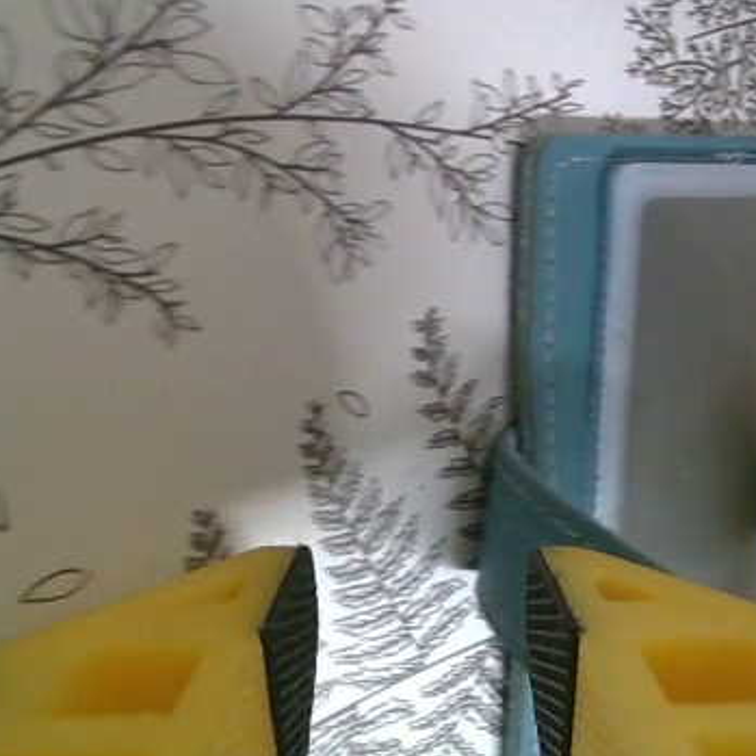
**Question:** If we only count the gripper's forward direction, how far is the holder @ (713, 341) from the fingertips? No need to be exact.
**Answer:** 2 inches

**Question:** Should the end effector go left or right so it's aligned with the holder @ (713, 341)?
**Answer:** Right

